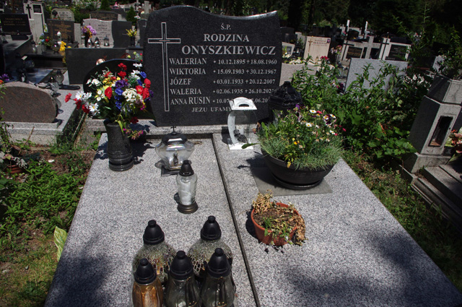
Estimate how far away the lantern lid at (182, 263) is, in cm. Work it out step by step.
Opposite edges: (181, 250), (181, 280)
True span ≈ 10.0 cm
Apparent span = 280 - 250 = 30 px
Focal length ≈ 350 px
Depth = focal length * true span / apparent span = 350 * 10.0 / 30 = 116.7 cm
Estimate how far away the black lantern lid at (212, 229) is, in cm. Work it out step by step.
Opposite edges: (211, 215), (211, 241)
True span ≈ 9.2 cm
Apparent span = 241 - 215 = 26 px
Depth = focal length * true span / apparent span = 350 * 9.2 / 26 = 123.8 cm
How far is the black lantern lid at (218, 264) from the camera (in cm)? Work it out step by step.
Opposite edges: (218, 247), (218, 277)
True span ≈ 9.4 cm
Apparent span = 277 - 247 = 30 px
Depth = focal length * true span / apparent span = 350 * 9.4 / 30 = 109.7 cm
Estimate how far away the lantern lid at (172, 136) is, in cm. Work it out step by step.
Opposite edges: (161, 139), (187, 139)
True span ≈ 14.8 cm
Apparent span = 187 - 161 = 26 px
Depth = focal length * true span / apparent span = 350 * 14.8 / 26 = 199.2 cm
